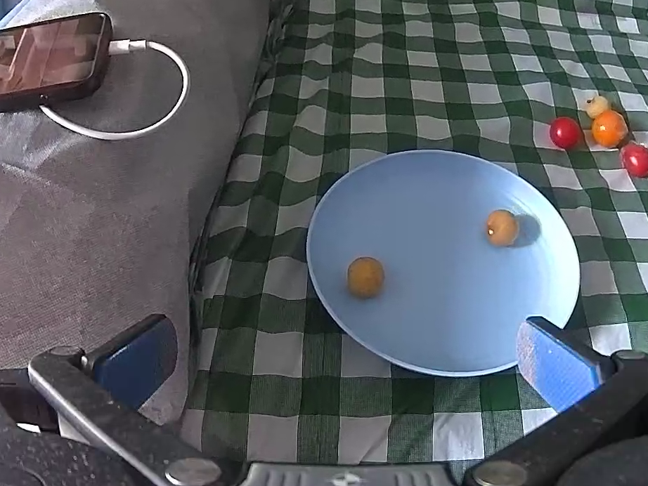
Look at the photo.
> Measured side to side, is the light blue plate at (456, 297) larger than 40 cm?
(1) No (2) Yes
1
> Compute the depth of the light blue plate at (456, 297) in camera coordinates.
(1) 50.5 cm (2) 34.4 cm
2
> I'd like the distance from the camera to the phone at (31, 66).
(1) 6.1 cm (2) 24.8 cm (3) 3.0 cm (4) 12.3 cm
2
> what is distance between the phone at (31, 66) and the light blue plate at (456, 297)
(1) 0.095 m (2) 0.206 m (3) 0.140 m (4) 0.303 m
4
